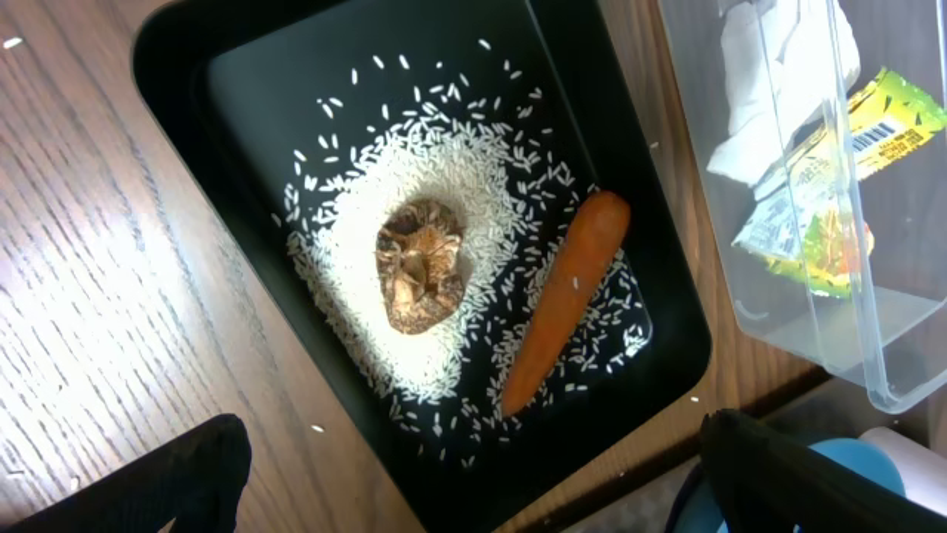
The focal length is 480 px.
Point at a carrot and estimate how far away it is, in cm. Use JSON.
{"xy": [602, 216], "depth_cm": 25.1}
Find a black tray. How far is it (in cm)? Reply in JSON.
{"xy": [551, 31], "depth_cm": 24.5}
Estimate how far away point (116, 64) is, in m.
0.196
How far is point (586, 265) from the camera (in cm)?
25.3
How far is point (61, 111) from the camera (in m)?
0.195
